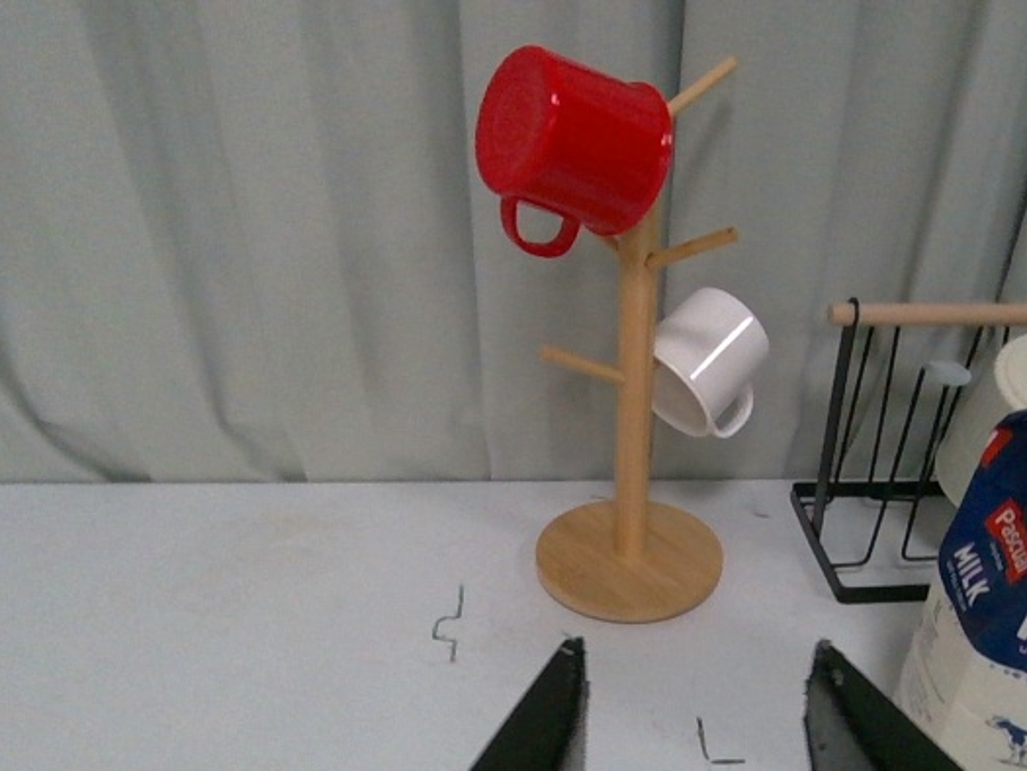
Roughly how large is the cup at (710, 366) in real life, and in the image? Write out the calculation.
True span ~ 9.2 cm
Endpoints: (708, 434), (714, 288)
Apparent span = sqrt((714 - 708)**2 + (434 - 288)**2) = 146 px
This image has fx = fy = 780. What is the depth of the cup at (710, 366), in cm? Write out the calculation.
Distance from the camera = focal length * true span / apparent span = 780 * 9.2 / 146 = 49.2 cm
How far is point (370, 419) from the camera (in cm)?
57.5
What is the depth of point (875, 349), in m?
0.54
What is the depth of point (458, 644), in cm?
47.0
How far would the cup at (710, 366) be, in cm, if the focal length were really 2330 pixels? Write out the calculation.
Distance from the camera = focal length * true span / apparent span = 2330 * 9.2 / 146 = 146.8 cm
